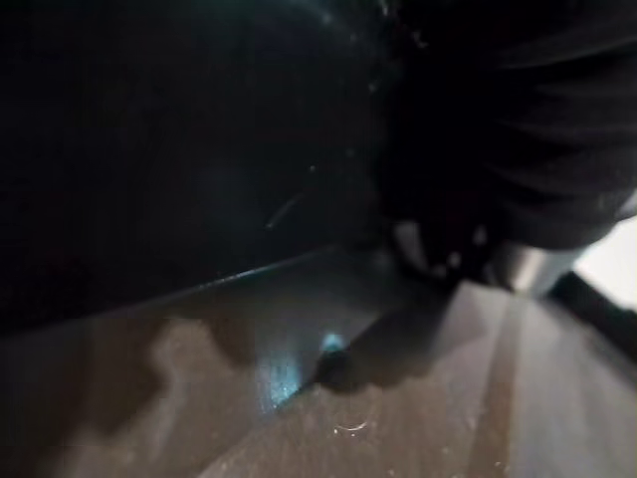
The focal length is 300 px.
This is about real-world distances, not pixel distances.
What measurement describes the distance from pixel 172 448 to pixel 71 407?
0.023 metres

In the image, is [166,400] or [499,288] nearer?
[166,400]

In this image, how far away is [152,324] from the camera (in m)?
0.084

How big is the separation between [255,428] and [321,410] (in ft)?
0.064

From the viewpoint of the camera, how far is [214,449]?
0.218 feet

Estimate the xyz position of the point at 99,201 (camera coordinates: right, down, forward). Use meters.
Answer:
(-0.057, -0.012, 0.075)

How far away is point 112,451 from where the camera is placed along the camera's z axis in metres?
0.060

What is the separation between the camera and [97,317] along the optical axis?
0.079 metres

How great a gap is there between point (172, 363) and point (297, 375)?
0.111ft

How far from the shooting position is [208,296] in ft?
0.320

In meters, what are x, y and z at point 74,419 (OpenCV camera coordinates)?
(-0.053, 0.036, 0.062)

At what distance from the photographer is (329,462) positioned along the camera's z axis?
0.074 metres

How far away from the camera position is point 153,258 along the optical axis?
8.9 centimetres

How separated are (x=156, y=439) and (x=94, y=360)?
0.025m

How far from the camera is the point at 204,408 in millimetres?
72

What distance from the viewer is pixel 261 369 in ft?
0.279

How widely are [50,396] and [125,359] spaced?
1.5cm

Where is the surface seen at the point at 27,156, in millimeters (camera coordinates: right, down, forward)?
(-63, -19, 62)

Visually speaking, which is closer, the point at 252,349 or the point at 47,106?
the point at 47,106
